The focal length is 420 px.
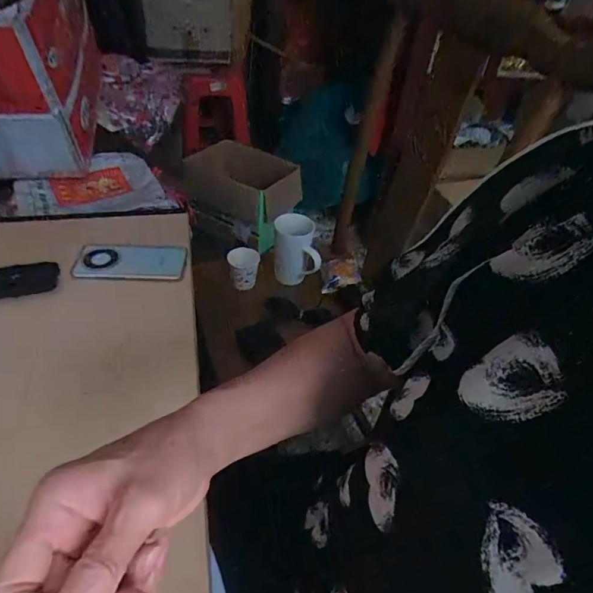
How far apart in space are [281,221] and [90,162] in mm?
587

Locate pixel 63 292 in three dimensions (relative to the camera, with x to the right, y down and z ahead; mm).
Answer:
(-341, -6, 623)

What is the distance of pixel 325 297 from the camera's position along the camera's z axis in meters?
0.945

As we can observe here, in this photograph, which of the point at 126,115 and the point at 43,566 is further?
the point at 126,115

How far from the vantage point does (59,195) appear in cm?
106.6

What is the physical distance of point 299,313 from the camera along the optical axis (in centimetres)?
92.5

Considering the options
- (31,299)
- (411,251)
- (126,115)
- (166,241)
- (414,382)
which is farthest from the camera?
(126,115)

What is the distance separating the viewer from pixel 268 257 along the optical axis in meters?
0.959

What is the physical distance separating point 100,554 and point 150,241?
2.427 ft

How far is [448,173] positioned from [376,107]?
0.775 feet

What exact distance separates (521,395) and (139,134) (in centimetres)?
144.6

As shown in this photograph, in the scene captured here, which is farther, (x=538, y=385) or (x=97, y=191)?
(x=97, y=191)

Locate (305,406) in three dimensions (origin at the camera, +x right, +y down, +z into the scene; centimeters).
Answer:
(0.8, 9.6, 36.9)

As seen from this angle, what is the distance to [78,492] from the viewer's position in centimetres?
21.9

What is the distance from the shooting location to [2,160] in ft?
3.388

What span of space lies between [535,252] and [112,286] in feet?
1.899

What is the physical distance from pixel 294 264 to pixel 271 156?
1031mm

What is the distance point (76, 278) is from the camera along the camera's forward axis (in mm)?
637

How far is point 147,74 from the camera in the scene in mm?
1421

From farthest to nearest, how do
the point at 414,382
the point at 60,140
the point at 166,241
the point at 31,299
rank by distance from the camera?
the point at 60,140
the point at 166,241
the point at 31,299
the point at 414,382

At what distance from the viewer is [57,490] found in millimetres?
217

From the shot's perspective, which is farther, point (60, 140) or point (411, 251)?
point (60, 140)

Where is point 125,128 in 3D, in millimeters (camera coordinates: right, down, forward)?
(-526, -516, 1313)
